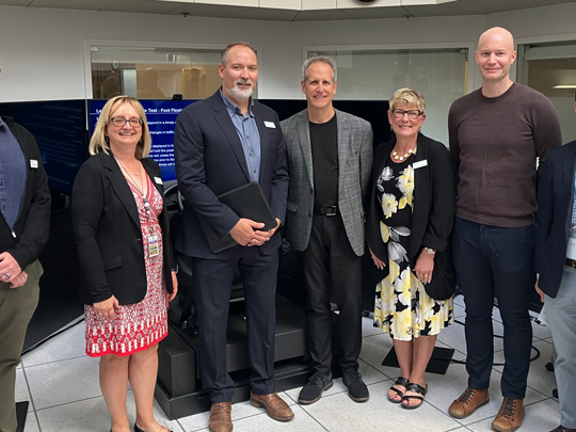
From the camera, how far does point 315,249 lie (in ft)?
10.1

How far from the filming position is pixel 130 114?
2485mm

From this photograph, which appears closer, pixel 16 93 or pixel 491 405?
pixel 491 405

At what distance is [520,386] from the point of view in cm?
291

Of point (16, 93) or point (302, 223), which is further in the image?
point (16, 93)

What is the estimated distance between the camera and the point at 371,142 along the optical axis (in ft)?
10.3

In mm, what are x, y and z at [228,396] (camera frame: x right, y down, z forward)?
(-292, 889, 2971)

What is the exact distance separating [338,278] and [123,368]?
115cm

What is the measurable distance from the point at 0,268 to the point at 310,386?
5.57 feet

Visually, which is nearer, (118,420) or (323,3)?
(118,420)

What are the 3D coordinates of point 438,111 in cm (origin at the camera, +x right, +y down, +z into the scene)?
(151, -104, 599)

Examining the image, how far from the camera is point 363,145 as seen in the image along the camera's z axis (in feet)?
10.1

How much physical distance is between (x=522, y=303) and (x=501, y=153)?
712mm

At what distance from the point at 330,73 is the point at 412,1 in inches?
91.8

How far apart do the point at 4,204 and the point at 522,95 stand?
223cm

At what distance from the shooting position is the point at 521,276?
2.75 meters

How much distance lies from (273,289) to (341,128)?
875mm

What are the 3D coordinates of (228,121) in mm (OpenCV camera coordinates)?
(-274, -439, 2789)

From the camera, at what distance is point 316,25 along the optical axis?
6041 mm

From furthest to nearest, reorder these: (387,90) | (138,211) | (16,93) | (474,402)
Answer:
(387,90) > (16,93) > (474,402) > (138,211)

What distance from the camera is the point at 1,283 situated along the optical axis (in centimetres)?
235

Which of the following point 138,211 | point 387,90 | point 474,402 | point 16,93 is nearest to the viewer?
point 138,211

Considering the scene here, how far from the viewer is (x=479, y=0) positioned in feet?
15.5
